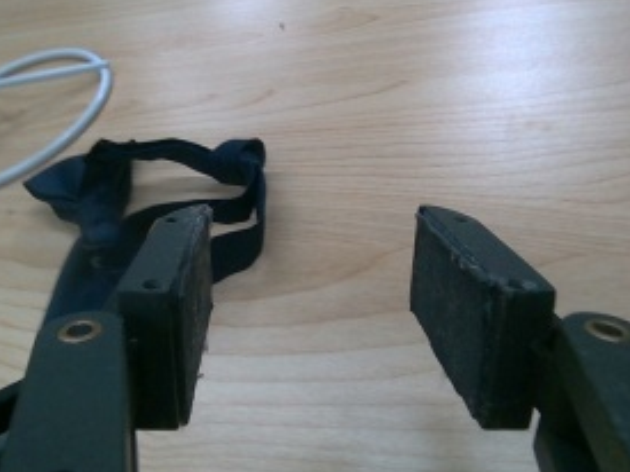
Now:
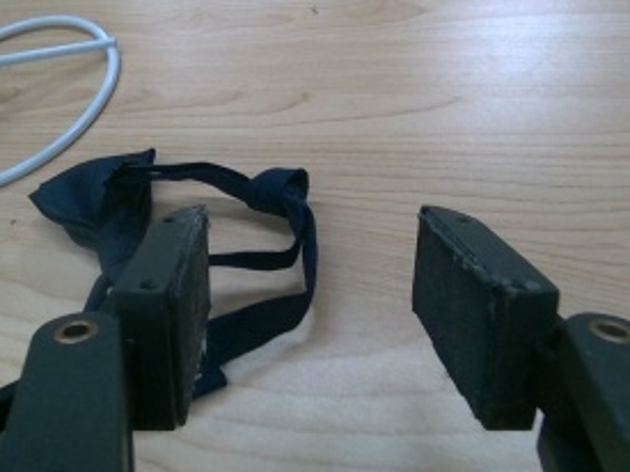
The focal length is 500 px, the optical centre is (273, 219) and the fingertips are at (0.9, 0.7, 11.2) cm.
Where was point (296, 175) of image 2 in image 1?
[251, 143]
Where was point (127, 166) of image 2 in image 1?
[104, 143]
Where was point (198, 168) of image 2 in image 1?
[165, 144]
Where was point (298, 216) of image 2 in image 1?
[250, 173]
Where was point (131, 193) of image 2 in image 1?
[110, 170]
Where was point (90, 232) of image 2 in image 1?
[72, 204]
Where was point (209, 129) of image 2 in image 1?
[184, 124]
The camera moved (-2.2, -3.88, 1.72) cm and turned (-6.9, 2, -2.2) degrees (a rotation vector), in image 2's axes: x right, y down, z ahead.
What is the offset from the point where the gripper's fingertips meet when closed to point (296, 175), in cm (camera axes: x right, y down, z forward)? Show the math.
In image 1: (251, 143)
Lens distortion: small
With the camera's turn undone = (251, 143) rotated by (6.9, -2, 2.2) degrees = (237, 79)
Parallax in y = 79 - 175 = -96 px
Pixels from centre = 79 - 219 = -140 px
Depth = (focal length * move down - pixels from centre * move ahead) / parallax = (500 * (-3.88) - (-140) * 1.72) / (-96) = (-1940 - (-240.8)) / (-96) = -1699.2 / (-96) = 17.7 cm
Right of the camera = (x - centre x) * depth / focal length = (296 - 273) * 17.7 / 500 = 0.8 cm
Down from the camera = (y - centre y) * depth / focal length = (175 - 219) * 17.7 / 500 = -1.6 cm
Offset = (right, down, depth) - fingertips = (0.8, -1.6, 17.7) - (0.9, 0.7, 11.2) = (-0.1, -2.3, 6.5) cm
Between the fingers? no
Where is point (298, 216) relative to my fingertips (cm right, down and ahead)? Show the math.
In image 1: (250, 173)
Lens distortion: small
With the camera's turn undone = (250, 173) rotated by (6.9, -2, 2.2) degrees = (235, 110)
Parallax in y = 110 - 216 = -106 px
Pixels from centre = 110 - 219 = -109 px
Depth = (focal length * move down - pixels from centre * move ahead) / parallax = (500 * (-3.88) - (-109) * 1.72) / (-106) = (-1940 - (-187.48)) / (-106) = -1752.52 / (-106) = 16.5 cm
Right of the camera = (x - centre x) * depth / focal length = (298 - 273) * 16.5 / 500 = 0.8 cm
Down from the camera = (y - centre y) * depth / focal length = (216 - 219) * 16.5 / 500 = -0.1 cm
Offset = (right, down, depth) - fingertips = (0.8, -0.1, 16.5) - (0.9, 0.7, 11.2) = (-0.1, -0.8, 5.3) cm
Between the fingers? no
